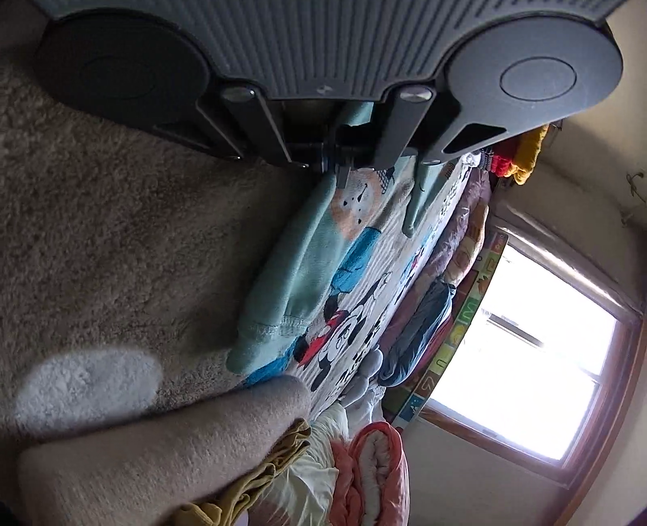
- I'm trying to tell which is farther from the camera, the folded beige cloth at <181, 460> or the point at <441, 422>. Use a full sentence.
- Out of the folded beige cloth at <181, 460> and the point at <441, 422>, the one further from the camera is the point at <441, 422>.
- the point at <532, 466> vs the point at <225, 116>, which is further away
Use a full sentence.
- Between the point at <532, 466> and the point at <225, 116>, the one lying at greater depth is the point at <532, 466>.
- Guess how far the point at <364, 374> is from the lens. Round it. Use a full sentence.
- The point at <364, 374> sits 102 cm from the camera.
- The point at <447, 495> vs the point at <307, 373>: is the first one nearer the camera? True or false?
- False
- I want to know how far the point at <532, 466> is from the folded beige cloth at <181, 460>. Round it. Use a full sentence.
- Measured in 3D, the distance from the point at <532, 466> to the folded beige cloth at <181, 460> is 222 cm.
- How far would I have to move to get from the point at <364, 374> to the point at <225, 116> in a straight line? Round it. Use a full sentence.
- Taking depth into account, the point at <364, 374> and the point at <225, 116> are 108 cm apart.
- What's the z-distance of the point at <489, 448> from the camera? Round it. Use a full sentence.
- The camera sees the point at <489, 448> at a depth of 137 cm.
